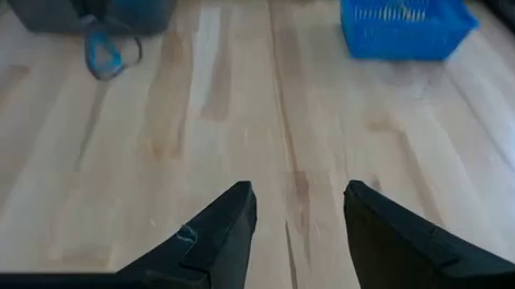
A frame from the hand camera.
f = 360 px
EE-frame delta to the blue basket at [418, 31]: Right: 16 cm; up: 3 cm; forward: 33 cm
